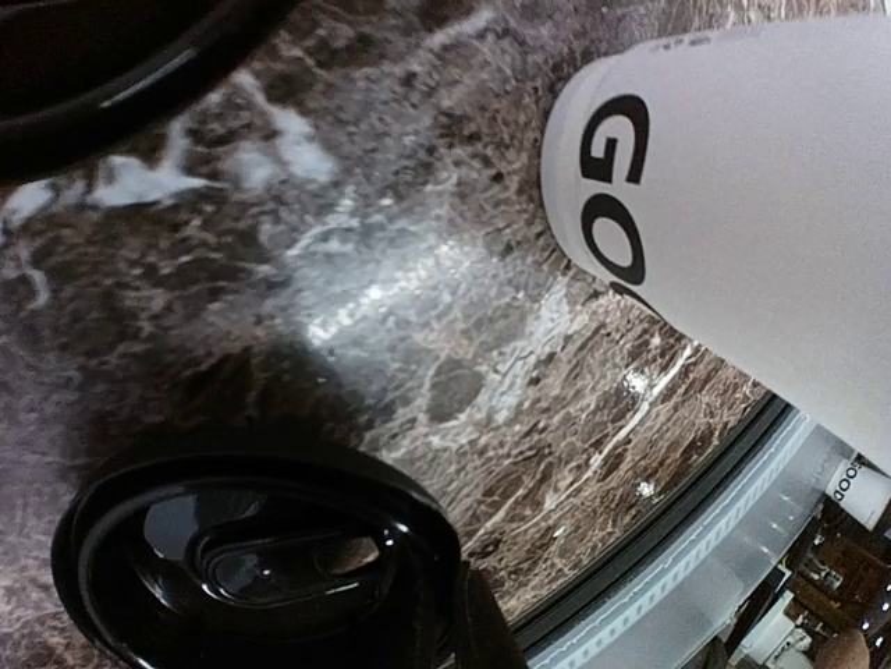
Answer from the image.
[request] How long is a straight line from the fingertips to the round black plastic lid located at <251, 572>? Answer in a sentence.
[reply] The straight-line distance between the gripper tips and the round black plastic lid located at <251, 572> is 4.6 centimeters.
